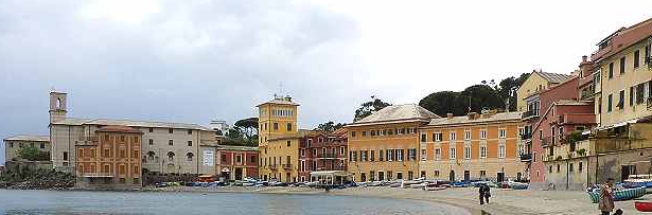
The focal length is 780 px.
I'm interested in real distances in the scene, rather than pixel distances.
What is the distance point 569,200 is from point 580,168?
39.0 ft

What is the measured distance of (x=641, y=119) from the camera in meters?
49.3

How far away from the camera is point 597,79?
199 feet

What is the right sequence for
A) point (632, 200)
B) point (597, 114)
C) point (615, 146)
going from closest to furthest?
point (632, 200) → point (615, 146) → point (597, 114)

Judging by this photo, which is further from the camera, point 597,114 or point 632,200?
point 597,114

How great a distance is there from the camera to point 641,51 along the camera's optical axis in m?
51.4

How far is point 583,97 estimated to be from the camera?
6670 centimetres

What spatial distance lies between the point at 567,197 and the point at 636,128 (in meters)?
6.95

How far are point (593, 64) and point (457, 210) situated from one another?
2306 centimetres

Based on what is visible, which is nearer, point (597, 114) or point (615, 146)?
point (615, 146)

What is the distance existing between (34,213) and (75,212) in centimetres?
287

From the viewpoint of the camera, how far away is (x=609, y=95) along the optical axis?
57305mm

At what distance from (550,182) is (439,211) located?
14592 millimetres

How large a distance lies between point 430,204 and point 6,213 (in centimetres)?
3256

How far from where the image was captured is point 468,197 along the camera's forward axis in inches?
2761

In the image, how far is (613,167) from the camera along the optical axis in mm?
49133

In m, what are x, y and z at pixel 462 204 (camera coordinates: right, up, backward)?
(10.50, -7.49, -59.48)

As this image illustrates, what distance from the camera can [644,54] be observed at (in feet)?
167

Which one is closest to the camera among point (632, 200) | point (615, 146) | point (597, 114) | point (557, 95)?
point (632, 200)

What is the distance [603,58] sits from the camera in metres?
57.8

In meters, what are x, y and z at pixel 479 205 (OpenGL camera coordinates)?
(10.93, -7.01, -55.06)

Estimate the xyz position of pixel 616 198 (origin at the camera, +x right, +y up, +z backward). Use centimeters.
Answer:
(1363, -428, -3605)
